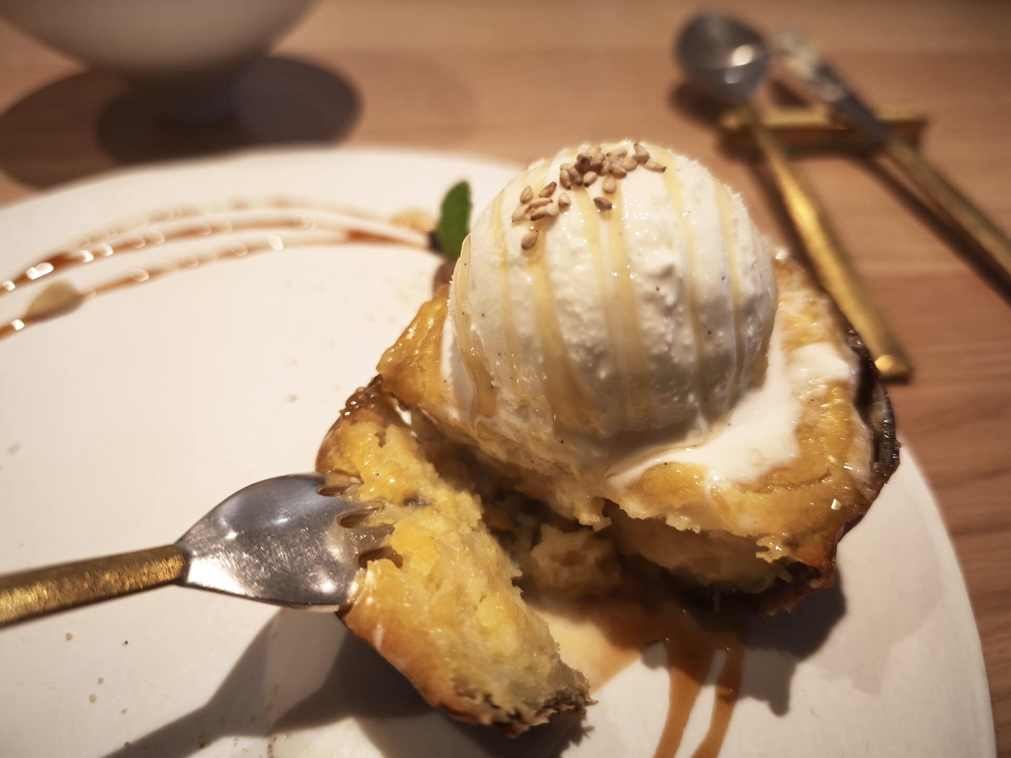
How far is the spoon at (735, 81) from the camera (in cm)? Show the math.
Edges: (681, 25), (910, 374)
Real size parallel to the image plane ≈ 14.5 cm
Size in pixels = √((910 - 681)² + (374 - 25)²) = 417 px
Focal length ≈ 670 px
Depth = focal length × real size / size in pixels = 670 × 14.5 / 417 = 23.3 cm
